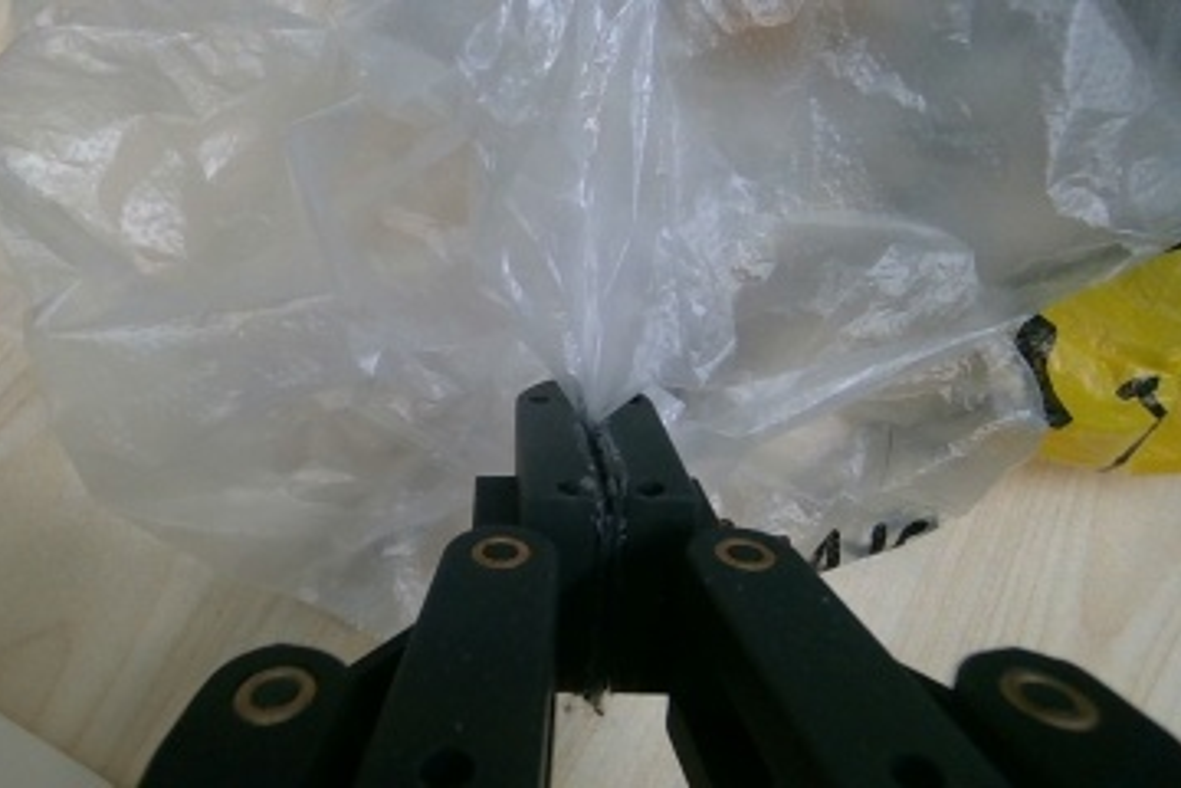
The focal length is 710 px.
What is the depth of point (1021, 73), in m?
0.134
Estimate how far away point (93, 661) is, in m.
0.121
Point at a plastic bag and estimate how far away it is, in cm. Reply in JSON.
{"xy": [447, 277], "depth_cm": 11.0}
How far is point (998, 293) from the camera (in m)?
0.112
